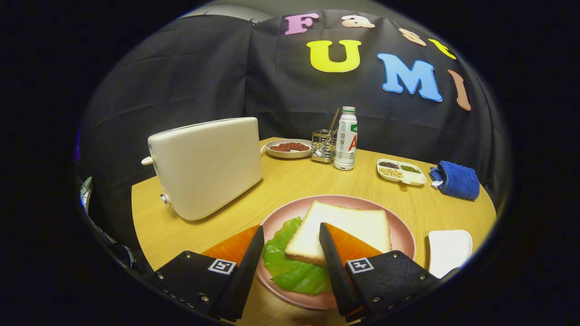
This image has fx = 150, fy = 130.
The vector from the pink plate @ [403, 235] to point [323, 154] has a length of 14.0 in.
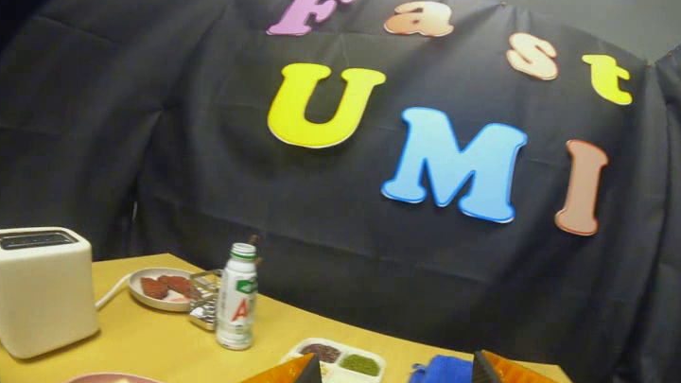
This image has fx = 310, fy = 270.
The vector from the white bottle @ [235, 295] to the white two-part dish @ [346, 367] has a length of 8.6 in.
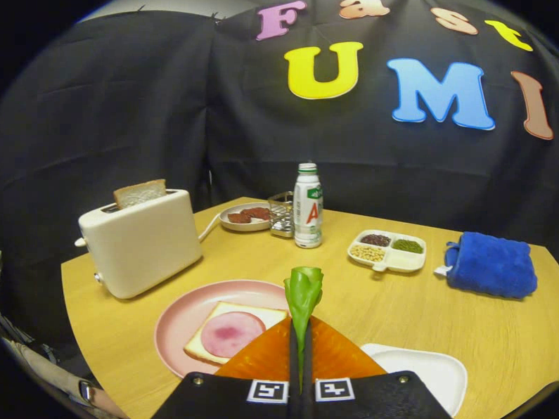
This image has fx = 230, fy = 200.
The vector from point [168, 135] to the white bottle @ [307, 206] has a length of 30.6 in.
